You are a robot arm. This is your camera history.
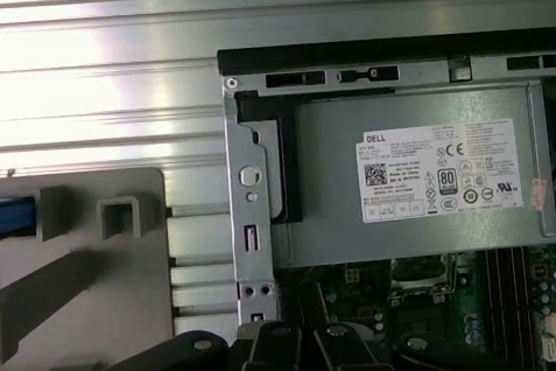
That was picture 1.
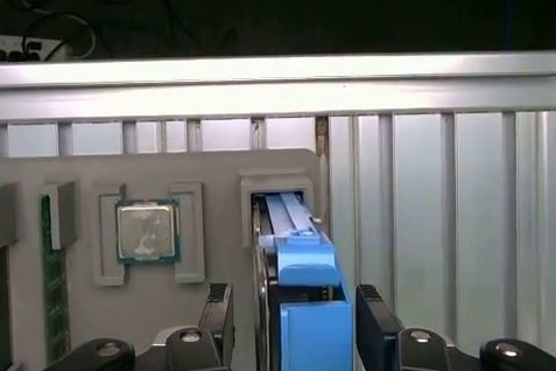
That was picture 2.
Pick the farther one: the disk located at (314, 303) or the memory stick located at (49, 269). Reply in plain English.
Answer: The memory stick is the farther one.
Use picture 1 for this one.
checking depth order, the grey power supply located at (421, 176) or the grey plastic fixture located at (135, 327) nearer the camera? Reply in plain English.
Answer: Closer: the grey power supply
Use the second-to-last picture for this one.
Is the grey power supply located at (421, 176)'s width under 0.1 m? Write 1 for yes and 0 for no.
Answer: 1
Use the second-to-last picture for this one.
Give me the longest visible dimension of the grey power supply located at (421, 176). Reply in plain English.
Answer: 0.121 m end to end.
